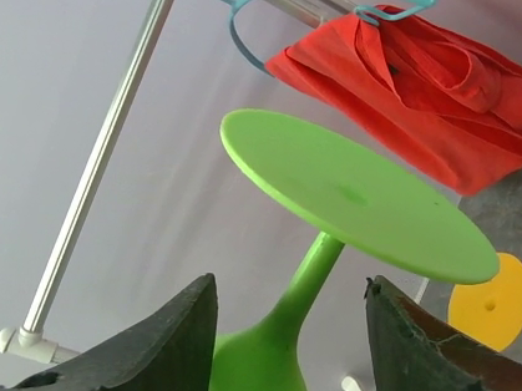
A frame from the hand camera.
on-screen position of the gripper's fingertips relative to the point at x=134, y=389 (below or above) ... above
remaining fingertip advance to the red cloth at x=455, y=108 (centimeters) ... 30.8
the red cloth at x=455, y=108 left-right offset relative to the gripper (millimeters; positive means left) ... -156
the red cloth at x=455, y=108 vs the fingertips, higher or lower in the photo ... higher
